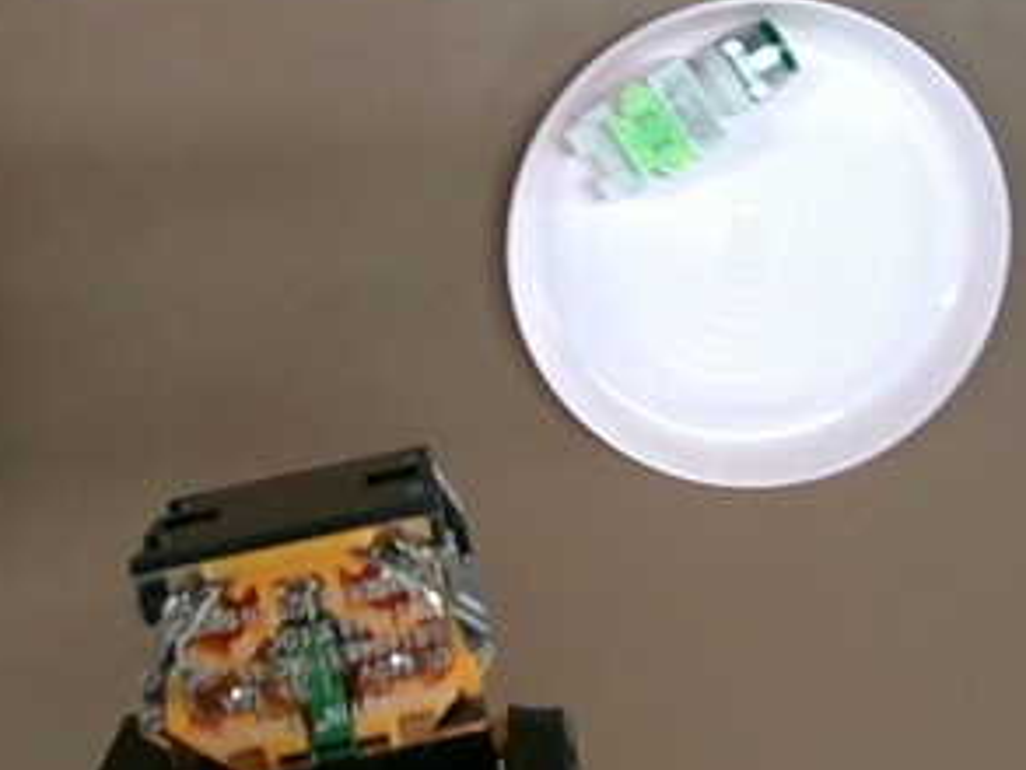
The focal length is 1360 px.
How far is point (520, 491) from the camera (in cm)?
54.0
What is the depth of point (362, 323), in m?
0.530
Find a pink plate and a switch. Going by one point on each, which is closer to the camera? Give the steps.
Pink plate: pixel (796, 341), depth: about 52.1 cm
Switch: pixel (316, 642), depth: about 14.9 cm
Comparison: 14.9 < 52.1
Answer: switch
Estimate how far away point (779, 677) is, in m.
0.550
